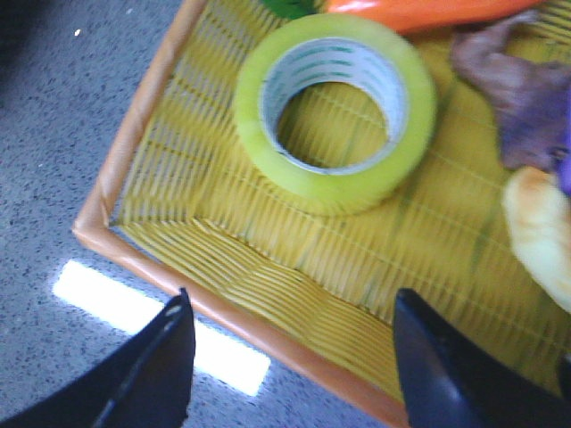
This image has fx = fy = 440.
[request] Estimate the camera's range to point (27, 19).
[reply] 349 mm.
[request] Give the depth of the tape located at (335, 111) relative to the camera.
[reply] 300 mm.
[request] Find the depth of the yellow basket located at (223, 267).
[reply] 245 mm.
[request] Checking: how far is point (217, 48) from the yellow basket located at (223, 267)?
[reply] 138 mm.
